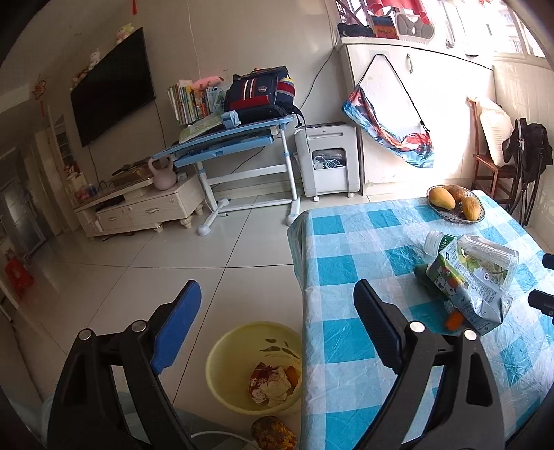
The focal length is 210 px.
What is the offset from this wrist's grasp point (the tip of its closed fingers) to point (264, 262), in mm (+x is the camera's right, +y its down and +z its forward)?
(-52, 143, 856)

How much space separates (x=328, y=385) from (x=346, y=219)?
297mm

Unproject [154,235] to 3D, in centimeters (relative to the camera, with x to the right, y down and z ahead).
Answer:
(-92.2, 8.8, 145.1)

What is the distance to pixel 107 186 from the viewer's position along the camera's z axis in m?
1.755

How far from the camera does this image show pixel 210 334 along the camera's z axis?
27.14 inches

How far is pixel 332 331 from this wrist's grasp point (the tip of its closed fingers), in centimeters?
13.8

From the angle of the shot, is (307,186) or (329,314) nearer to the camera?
(329,314)

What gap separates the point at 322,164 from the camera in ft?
4.019

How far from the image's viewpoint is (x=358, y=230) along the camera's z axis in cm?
35.9

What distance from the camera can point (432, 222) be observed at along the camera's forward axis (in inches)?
12.91

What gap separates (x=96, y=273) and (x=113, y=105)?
1417 millimetres

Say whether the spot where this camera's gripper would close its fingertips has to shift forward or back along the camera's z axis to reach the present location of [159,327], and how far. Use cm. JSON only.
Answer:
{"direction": "back", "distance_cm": 6.0}

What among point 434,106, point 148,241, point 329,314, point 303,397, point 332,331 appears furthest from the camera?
point 148,241

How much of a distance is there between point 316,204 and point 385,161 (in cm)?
51.8

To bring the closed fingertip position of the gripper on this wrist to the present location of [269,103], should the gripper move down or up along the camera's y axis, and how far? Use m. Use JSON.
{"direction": "up", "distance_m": 0.579}

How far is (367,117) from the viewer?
3.186ft

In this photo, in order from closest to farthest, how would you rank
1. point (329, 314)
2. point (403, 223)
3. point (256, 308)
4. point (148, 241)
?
point (329, 314) < point (403, 223) < point (256, 308) < point (148, 241)

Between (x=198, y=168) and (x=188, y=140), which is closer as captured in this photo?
(x=188, y=140)

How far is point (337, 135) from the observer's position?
1.096 meters

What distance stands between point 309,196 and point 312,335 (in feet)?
4.118

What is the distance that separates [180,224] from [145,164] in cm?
52.2

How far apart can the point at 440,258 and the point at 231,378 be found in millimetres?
498

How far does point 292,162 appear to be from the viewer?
132.3 centimetres

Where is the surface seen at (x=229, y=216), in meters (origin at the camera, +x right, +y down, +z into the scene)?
(-0.312, -0.052, 1.440)

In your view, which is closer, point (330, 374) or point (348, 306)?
point (330, 374)

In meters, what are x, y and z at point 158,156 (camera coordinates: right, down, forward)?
(-0.658, -0.383, 1.030)

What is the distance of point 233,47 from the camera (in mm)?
1032
